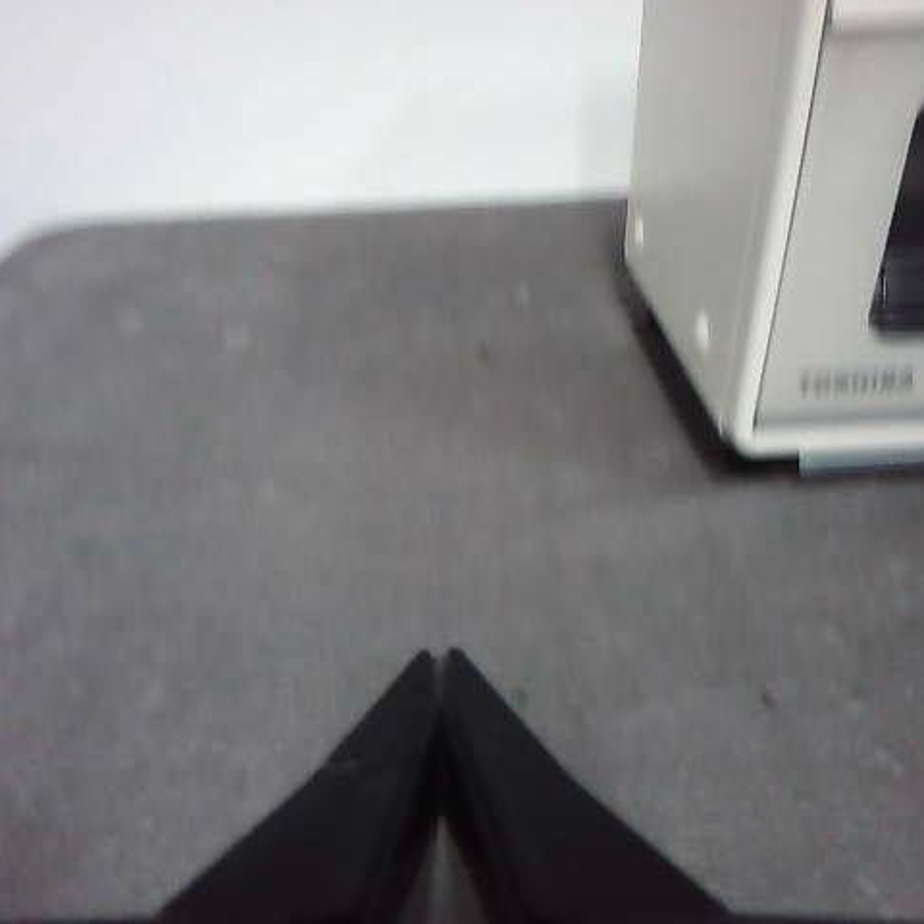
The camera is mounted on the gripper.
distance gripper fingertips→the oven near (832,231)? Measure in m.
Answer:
0.232 m
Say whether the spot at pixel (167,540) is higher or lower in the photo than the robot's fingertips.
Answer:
higher
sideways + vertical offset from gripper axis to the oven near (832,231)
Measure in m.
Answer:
0.126 m to the right, 0.041 m up
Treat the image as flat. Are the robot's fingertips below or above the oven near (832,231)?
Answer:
below
